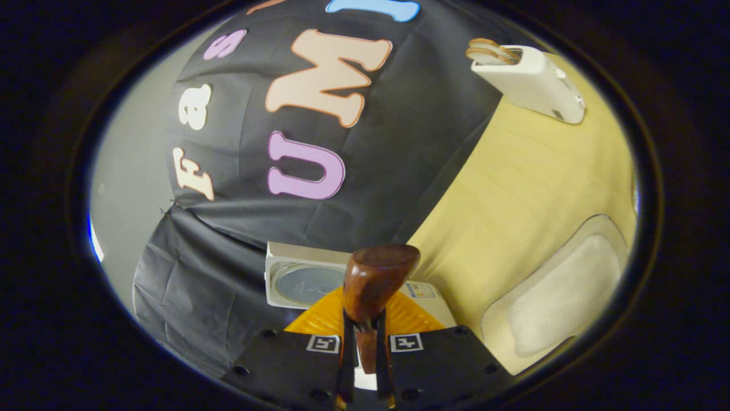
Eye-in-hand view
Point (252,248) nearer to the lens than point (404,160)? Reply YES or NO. NO
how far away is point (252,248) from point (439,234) About 72.8 cm.
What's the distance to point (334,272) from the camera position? Close to 32.0 cm.
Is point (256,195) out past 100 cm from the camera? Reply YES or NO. NO
